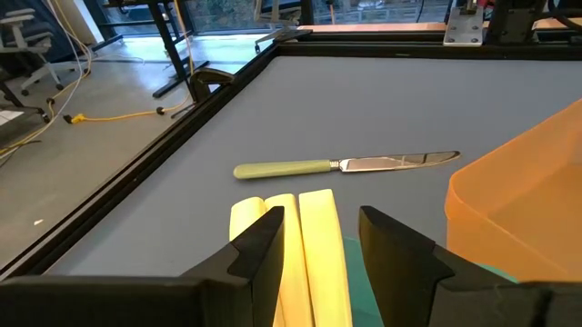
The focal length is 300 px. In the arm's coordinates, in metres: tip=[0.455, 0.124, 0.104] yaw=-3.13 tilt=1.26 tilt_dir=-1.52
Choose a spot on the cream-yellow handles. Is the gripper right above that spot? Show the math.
Cream-yellow handles: at (291, 258)
Going straight down, the gripper lands at: (326, 263)
Error right in the image ≈ -0.016 m
Error up in the image ≈ 0.003 m
Image right, in the arm's axes = (cos(yaw), sin(yaw)) = (cos(-3.13), sin(-3.13)) = (-1.000, -0.012)
Image up, in the arm's axes = (-sin(yaw), cos(yaw)) = (0.012, -1.000)
Move = error right × image right + error up × image up = -0.016 × (-1.000, -0.012) + 0.003 × (0.012, -1.000) = (0.016, -0.003) m
New position = tip + move = (0.455, 0.124) + (0.016, -0.003) = (0.471, 0.121) m
Length of the move = √(0.016² + (-0.003)²) = 0.016 m
Lined up (within 0.02 m)? 0.016 < 0.02, so yes
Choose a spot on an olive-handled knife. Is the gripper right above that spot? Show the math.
Olive-handled knife: at (346, 167)
Going straight down, the gripper lands at: (326, 263)
Error right in the image ≈ 0.027 m
Error up in the image ≈ 0.147 m
Image right, in the arm's axes = (cos(yaw), sin(yaw)) = (cos(-3.13), sin(-3.13)) = (-1.000, -0.012)
Image up, in the arm's axes = (-sin(yaw), cos(yaw)) = (0.012, -1.000)
Move = error right × image right + error up × image up = 0.027 × (-1.000, -0.012) + 0.147 × (0.012, -1.000) = (-0.025, -0.147) m
New position = tip + move = (0.455, 0.124) + (-0.025, -0.147) = (0.430, -0.023) m
Length of the move = √((-0.025)² + (-0.147)²) = 0.149 m
Lined up (within 0.02 m)? 0.149 ≥ 0.02, so no
